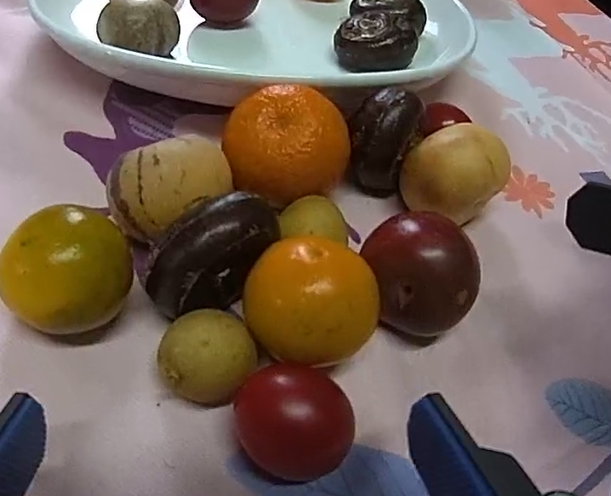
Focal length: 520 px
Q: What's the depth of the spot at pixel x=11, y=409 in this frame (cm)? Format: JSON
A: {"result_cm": 9.5}
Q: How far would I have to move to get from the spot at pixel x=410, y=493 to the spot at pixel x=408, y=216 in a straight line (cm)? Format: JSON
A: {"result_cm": 8.3}
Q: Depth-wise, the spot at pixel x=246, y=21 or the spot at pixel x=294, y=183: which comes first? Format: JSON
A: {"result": "spot at pixel x=294, y=183"}
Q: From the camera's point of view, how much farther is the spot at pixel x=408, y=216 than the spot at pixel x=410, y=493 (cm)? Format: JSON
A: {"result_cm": 2.5}
